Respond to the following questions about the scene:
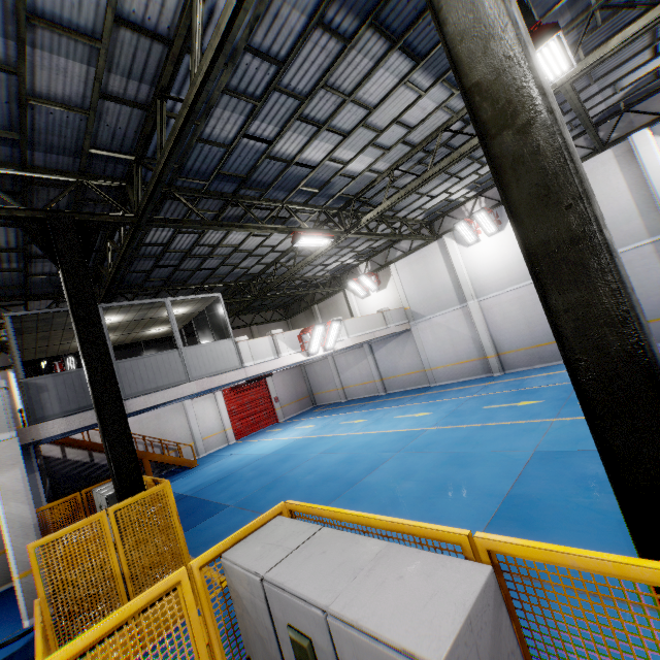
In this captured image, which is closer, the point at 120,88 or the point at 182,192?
the point at 120,88

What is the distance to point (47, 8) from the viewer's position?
4492mm

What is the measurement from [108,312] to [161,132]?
674cm

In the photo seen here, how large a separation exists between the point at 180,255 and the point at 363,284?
1186 cm

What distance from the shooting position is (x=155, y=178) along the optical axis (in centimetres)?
680

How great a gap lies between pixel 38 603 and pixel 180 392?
21.3ft

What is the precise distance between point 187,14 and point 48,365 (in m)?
9.61

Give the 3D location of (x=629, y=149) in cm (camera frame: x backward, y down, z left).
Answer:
(-1263, -693, -1147)

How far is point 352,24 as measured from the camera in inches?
238

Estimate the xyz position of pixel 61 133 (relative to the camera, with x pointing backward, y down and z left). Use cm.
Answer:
(-635, -378, 517)

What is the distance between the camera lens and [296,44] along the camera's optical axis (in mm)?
6051

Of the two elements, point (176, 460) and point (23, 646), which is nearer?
point (23, 646)

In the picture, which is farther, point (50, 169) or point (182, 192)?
point (182, 192)

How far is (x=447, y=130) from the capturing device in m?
9.93

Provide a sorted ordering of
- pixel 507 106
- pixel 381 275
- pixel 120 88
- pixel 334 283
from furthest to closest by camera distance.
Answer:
pixel 334 283
pixel 381 275
pixel 120 88
pixel 507 106

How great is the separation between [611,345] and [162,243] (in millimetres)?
12702

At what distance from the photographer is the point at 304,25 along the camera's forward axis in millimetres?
5801

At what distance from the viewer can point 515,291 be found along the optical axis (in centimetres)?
1620

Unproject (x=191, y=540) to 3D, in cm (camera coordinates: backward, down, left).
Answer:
(-888, 567, 373)

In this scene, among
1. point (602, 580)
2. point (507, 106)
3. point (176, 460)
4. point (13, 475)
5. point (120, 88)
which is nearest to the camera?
point (507, 106)

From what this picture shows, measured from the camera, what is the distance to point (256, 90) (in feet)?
22.2

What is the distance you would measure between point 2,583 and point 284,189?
14.4m

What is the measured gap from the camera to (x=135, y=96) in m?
6.09
